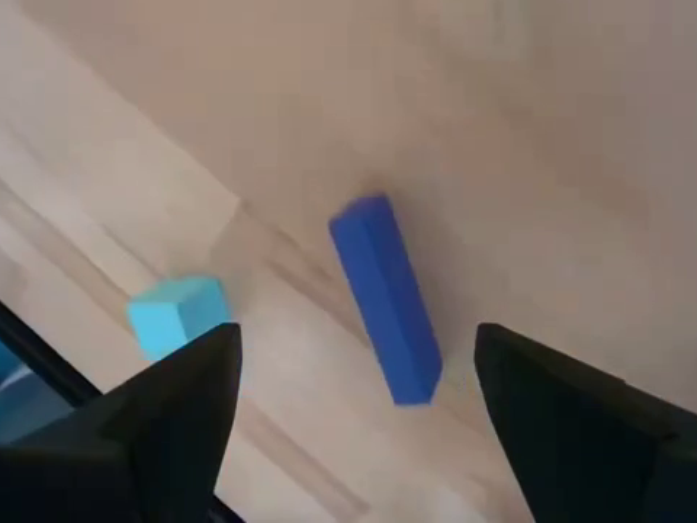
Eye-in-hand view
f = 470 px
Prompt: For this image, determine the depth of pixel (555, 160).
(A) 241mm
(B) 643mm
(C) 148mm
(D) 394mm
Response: C

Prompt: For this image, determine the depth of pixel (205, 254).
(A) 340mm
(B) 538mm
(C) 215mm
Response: C

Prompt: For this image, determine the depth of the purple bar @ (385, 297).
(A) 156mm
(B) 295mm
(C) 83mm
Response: A

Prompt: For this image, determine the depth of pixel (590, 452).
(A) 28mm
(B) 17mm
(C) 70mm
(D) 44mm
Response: C

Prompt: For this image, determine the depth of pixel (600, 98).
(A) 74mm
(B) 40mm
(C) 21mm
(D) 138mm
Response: D

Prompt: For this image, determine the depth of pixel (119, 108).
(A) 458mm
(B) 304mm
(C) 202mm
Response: C

